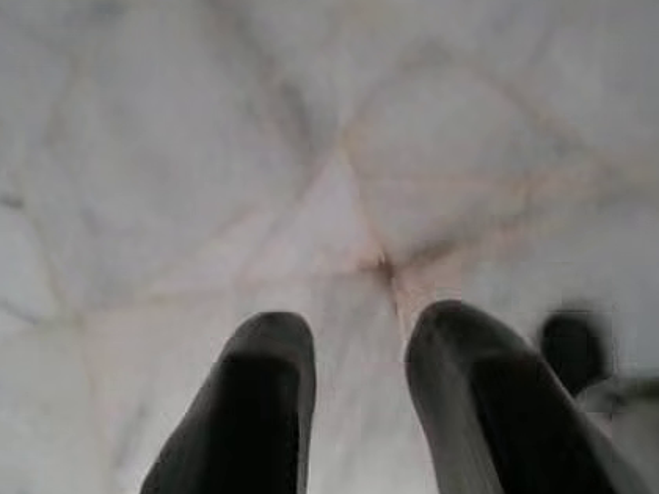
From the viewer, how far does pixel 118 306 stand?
0.741 m

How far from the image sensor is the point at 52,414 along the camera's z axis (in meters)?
0.764

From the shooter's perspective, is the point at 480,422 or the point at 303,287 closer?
the point at 480,422

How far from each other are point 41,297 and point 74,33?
0.340 metres

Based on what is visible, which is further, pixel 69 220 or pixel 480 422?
pixel 69 220

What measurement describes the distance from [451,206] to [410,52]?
168 mm

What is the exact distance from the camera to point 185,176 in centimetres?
73.1

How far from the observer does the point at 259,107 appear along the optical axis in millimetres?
715

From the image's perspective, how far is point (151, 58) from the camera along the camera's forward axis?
2.564 feet

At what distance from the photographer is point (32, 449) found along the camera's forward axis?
2.533ft

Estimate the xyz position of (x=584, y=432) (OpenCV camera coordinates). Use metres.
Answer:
(0.026, 0.019, 0.065)

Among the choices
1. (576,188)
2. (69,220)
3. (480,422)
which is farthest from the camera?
(69,220)

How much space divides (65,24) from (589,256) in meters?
0.696

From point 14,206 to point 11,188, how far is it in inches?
0.92

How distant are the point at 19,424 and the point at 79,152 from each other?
0.347 metres

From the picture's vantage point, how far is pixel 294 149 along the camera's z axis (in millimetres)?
700

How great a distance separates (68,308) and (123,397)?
5.13 inches

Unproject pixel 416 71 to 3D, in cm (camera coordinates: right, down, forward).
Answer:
(9.1, -18.2, 67.9)

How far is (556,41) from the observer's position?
2.147 ft

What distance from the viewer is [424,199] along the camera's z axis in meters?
0.667

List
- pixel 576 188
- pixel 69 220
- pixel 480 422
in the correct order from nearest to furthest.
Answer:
pixel 480 422, pixel 576 188, pixel 69 220

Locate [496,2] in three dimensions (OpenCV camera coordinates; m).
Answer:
(0.171, -0.249, 0.670)

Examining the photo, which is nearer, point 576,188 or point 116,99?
point 576,188
